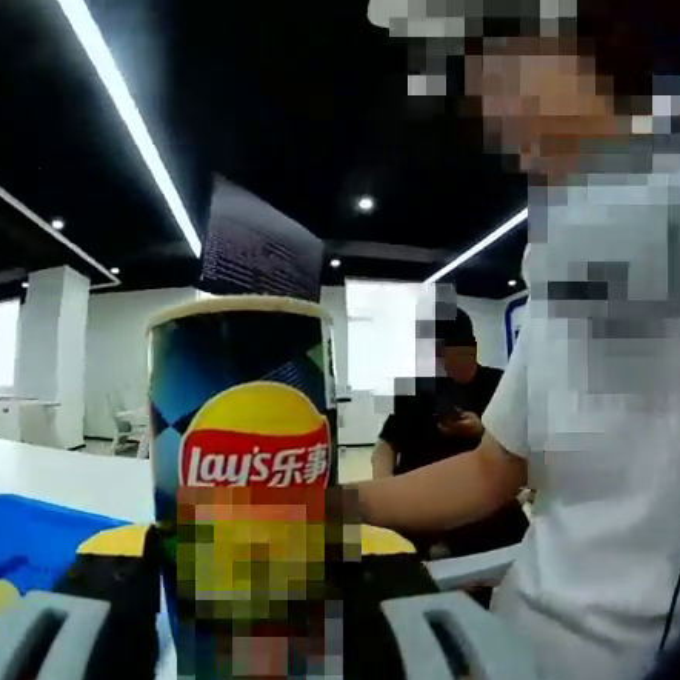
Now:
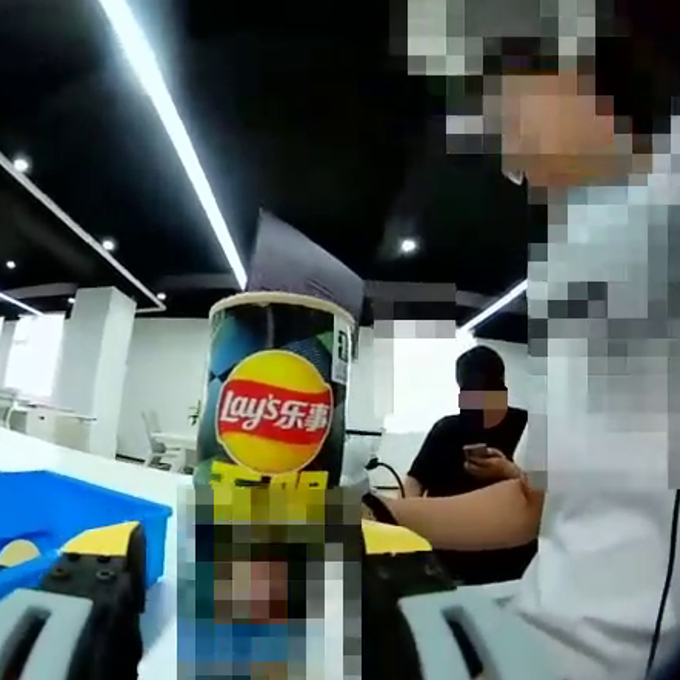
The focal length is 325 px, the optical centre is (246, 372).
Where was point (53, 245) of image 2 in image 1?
[2, 230]
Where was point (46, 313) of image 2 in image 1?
[1, 300]
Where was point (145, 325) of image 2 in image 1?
[101, 300]
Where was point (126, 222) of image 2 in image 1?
[75, 199]
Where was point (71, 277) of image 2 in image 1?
[23, 261]
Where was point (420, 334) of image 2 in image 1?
[382, 294]
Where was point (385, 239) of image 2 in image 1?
[343, 196]
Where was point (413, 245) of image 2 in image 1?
[372, 202]
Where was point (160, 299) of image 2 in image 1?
[114, 273]
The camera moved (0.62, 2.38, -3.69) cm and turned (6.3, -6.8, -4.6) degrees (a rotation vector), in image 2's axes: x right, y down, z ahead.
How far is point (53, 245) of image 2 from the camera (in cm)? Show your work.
Same point in image 1: (2, 230)
Lens distortion: too large to triangulate
Depth ≈ 336.4 cm
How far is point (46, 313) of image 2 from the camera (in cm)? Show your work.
Same point in image 1: (1, 300)
Lens distortion: too large to triangulate
Depth ≈ 511.6 cm
